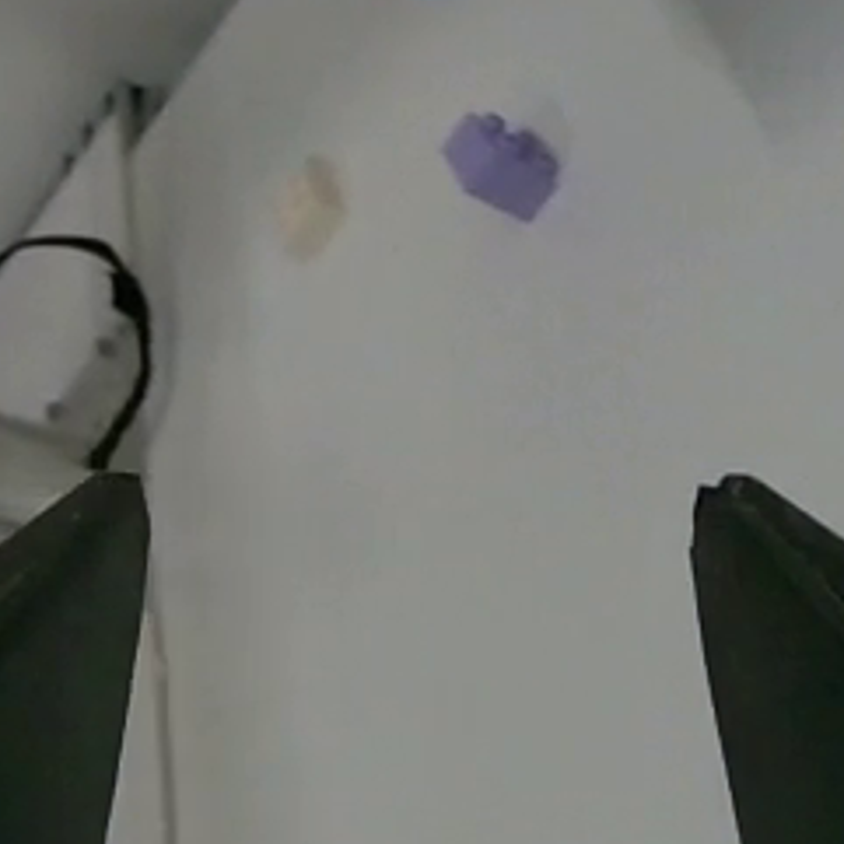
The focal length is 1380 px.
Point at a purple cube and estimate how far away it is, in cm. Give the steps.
Pixel: (502, 162)
Edge pixels: (450, 138), (556, 191)
Size in the image = sqrt((556 - 450)**2 + (191 - 138)**2) = 119 px
Actual size ~ 4.4 cm
Distance from the camera = focal length * actual size / size in the image = 1380 * 4.4 / 119 = 51.0 cm
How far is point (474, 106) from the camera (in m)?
0.58
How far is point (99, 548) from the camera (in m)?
0.13
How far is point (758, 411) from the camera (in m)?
0.40
